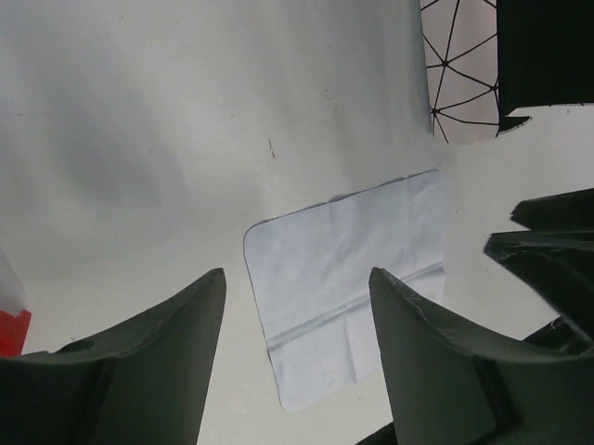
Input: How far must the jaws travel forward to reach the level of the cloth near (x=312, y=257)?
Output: 38 mm more.
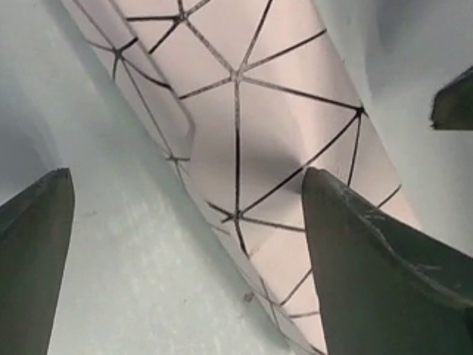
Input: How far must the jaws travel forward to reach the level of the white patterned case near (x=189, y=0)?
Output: 20 mm more.
